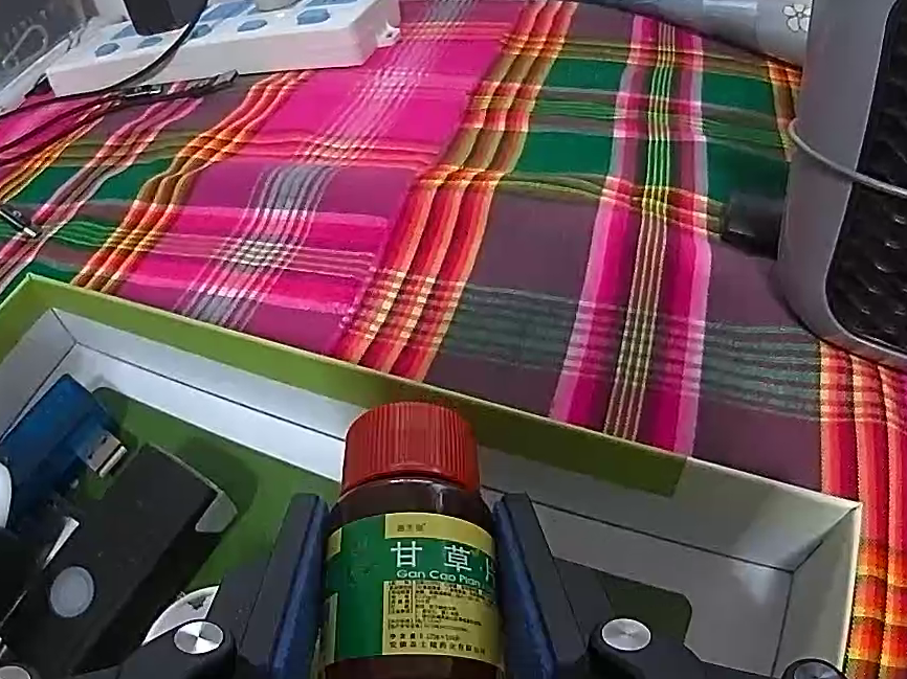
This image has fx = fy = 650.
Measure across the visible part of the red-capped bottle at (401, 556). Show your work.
Real size ≈ 2.9 cm
Edge pixels: (326, 556), (496, 556)
Apparent size = 496 - 326 = 170 px
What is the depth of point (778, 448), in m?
0.15
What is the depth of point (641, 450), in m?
0.12
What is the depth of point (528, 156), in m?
0.25
